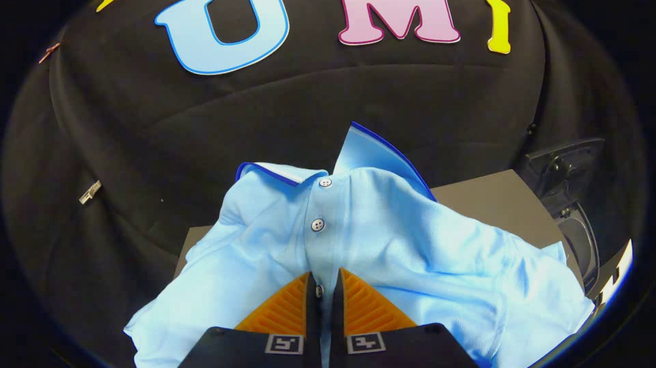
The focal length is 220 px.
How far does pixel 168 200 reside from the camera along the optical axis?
629 mm

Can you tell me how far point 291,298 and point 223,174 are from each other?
59.4 cm

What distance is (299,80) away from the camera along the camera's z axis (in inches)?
19.14

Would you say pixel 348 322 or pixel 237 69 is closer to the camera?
pixel 348 322

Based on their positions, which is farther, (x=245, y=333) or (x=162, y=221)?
(x=162, y=221)

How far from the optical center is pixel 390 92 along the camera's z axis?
55.5 centimetres

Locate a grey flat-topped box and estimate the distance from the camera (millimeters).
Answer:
(493, 204), 185 millimeters

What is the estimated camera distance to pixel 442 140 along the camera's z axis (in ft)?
2.314

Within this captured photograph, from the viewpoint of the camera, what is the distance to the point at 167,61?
34.3 centimetres

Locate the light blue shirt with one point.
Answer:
(376, 244)

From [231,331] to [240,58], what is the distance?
54.5 cm

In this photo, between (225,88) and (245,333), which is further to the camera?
(225,88)

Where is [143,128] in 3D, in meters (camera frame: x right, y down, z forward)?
(-0.507, -0.177, 0.438)

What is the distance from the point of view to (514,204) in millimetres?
177

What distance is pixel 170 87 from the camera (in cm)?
39.5

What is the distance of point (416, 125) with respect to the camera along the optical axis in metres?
0.648

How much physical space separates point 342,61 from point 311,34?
4.42 inches

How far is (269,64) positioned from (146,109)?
352 millimetres

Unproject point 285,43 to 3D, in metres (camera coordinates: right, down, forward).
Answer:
(-0.096, -0.370, 0.411)
